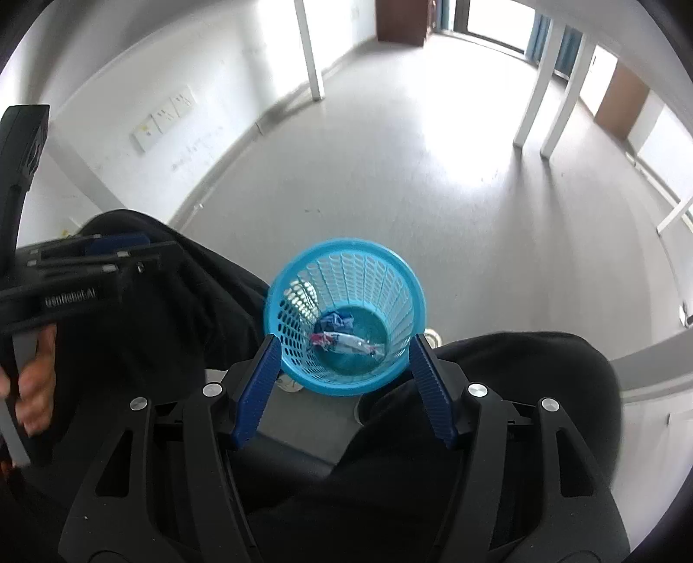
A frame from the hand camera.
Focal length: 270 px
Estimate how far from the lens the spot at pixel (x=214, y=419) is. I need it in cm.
6.3

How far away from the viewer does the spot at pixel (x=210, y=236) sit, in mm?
834

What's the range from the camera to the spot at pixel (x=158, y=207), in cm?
72.3

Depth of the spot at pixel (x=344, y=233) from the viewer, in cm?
79.1

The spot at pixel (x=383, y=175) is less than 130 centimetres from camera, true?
yes

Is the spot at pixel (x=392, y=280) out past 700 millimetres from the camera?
no

